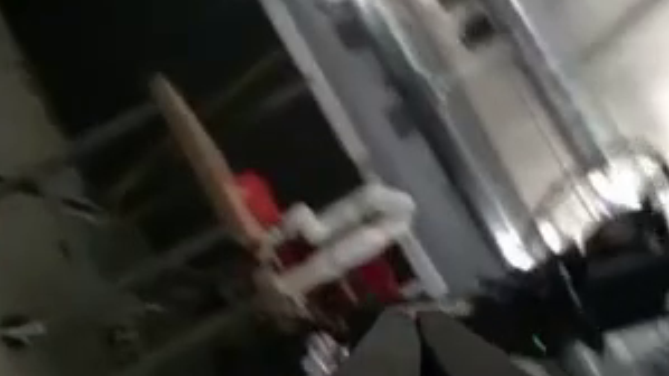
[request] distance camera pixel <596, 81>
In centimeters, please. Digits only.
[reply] 411.8
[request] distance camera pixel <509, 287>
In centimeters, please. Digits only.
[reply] 59.9
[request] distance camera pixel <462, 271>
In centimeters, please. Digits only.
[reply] 517.6
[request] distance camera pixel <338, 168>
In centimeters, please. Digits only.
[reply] 500.7
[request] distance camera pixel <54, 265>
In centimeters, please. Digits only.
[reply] 354.0
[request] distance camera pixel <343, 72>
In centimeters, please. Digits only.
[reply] 531.4
